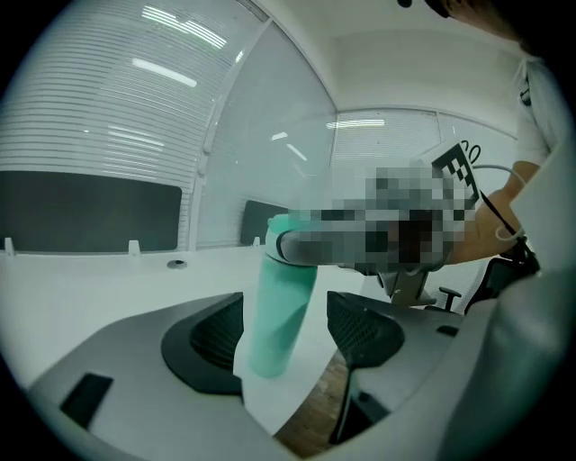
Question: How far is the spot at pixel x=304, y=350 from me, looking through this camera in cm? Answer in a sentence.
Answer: It's roughly 19.8 cm from the lens.

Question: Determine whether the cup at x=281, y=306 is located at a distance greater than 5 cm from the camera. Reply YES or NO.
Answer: YES.

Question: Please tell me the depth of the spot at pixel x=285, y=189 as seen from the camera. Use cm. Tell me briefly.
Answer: 94.5 cm from the camera.

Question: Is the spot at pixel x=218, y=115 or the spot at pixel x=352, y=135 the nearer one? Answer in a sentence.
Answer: It looks like the spot at pixel x=218, y=115 is nearer.

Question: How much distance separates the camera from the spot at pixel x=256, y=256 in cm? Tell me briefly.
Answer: About 64.0 cm from the camera.

